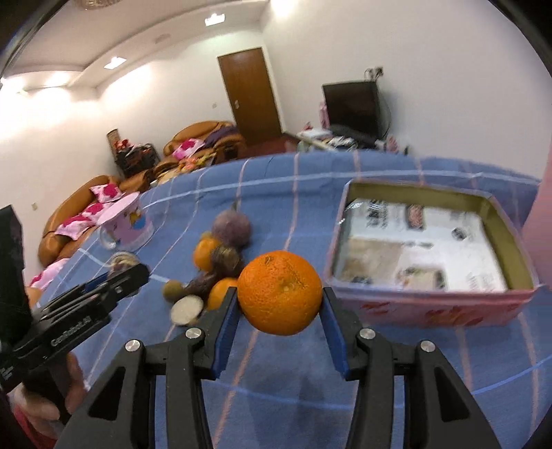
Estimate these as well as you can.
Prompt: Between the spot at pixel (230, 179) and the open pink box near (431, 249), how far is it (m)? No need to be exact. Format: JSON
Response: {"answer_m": 0.31}

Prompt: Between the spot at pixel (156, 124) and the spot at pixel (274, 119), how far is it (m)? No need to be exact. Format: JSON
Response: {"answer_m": 2.43}

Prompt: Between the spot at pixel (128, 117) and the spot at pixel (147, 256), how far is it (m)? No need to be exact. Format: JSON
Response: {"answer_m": 4.60}

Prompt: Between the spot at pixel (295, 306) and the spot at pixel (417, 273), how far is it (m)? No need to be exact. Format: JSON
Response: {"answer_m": 0.15}

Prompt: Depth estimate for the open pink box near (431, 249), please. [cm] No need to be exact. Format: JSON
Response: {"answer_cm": 19}

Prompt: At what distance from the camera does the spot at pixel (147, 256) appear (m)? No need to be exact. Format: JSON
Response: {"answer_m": 0.29}

